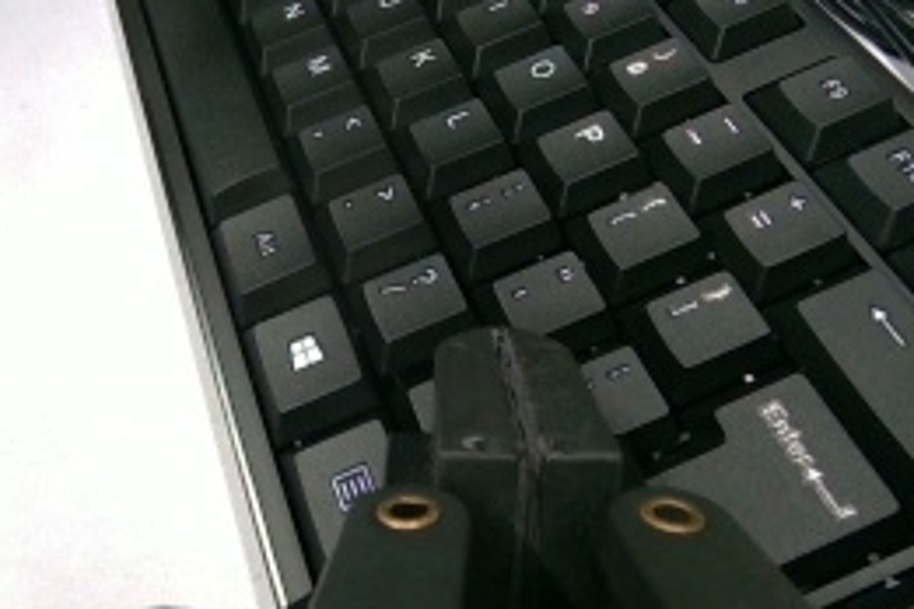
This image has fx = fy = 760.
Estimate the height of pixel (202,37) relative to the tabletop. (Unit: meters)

Its height is 0.017 m.

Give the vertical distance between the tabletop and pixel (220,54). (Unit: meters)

It's 0.018 m up.

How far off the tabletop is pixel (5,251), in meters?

Its height is 0.000 m.

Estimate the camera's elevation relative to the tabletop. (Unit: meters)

The camera is at 0.124 m.

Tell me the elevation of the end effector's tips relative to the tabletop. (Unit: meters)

The drop is 0.022 m.

